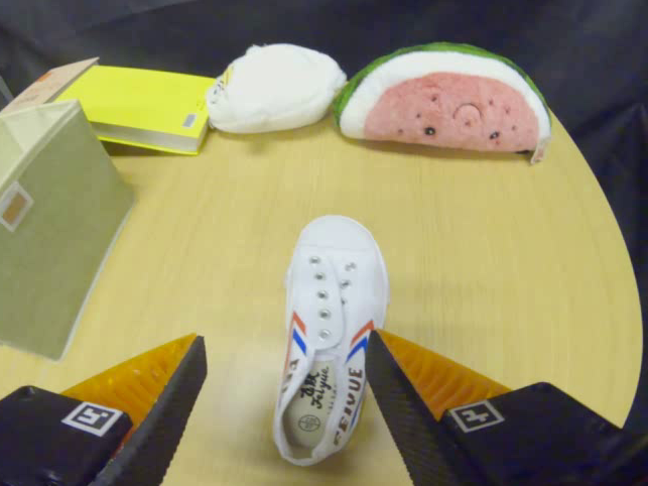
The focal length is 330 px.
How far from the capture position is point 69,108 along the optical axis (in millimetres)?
227

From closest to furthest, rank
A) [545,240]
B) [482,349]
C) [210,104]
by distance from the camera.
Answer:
1. [482,349]
2. [545,240]
3. [210,104]

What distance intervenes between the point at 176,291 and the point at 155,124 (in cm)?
27.2

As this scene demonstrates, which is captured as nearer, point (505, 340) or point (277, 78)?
point (505, 340)

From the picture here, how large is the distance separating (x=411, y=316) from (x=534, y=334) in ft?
0.471

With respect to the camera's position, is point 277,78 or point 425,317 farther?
point 277,78

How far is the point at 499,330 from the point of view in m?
0.277

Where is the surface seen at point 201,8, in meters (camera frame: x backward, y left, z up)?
(-0.453, 0.236, 0.541)

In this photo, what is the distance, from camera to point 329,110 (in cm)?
47.1

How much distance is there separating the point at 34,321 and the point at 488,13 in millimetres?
920

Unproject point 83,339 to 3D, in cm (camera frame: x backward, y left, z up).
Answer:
(-25.3, 24.1, -12.5)

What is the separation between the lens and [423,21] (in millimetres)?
481

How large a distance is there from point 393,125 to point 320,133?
13.0 cm

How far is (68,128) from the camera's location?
0.767ft

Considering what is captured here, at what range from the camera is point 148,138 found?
38.4 cm

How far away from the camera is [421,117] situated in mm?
355

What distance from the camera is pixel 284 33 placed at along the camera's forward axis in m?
0.523
